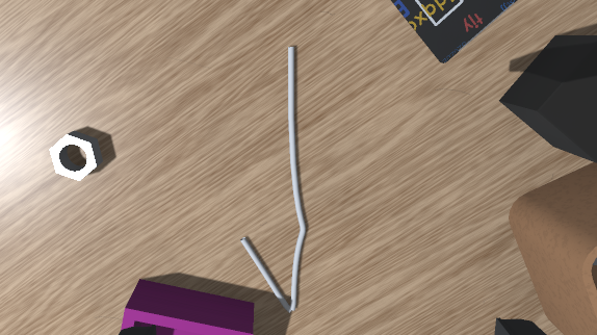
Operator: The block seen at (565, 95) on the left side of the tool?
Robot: no
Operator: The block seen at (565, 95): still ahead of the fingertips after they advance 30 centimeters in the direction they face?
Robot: no
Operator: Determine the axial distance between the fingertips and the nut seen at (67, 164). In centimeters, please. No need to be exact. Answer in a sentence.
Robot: The fingertips would draw level with the nut seen at (67, 164) after a forward move of 21 centimeters.
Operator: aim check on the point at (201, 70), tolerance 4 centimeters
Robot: no
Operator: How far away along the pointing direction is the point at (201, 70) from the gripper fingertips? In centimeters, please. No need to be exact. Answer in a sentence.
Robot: The point at (201, 70) lies ahead of the gripper tips, along the gripper axis, by 22 centimeters.
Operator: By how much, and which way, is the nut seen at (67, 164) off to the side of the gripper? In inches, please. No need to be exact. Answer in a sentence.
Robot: The horizontal offset in the image from the tool tip to the nut seen at (67, 164) is 6 inches to the left.
